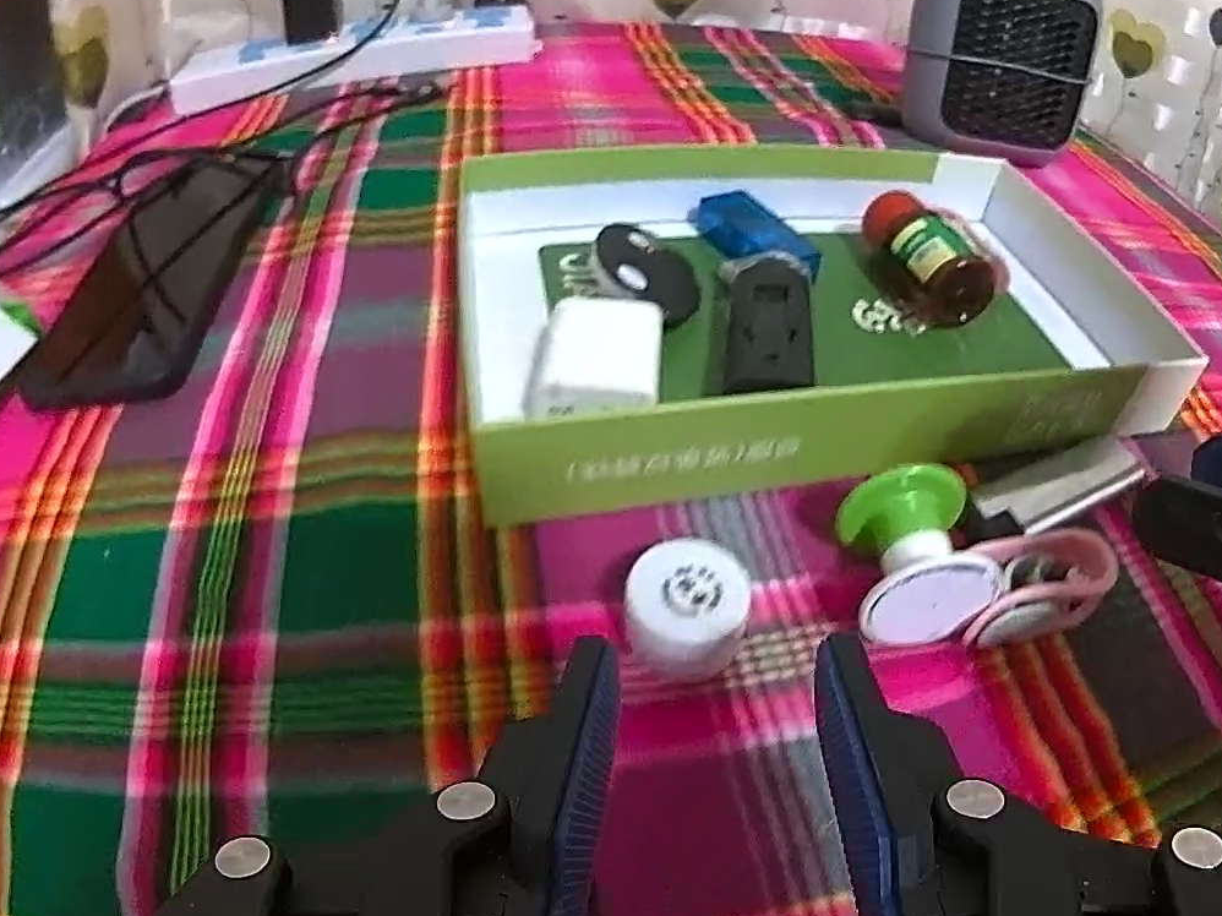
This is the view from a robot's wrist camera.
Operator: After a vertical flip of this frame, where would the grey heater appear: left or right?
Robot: Right.
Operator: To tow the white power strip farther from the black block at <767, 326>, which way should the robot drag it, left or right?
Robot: Left.
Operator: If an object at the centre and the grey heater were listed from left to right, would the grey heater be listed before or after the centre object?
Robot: After.
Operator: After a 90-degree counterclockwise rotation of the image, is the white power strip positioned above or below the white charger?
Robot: Below.
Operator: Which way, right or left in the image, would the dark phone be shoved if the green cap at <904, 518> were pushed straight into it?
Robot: Left.
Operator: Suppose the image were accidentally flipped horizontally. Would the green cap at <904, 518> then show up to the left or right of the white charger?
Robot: Left.
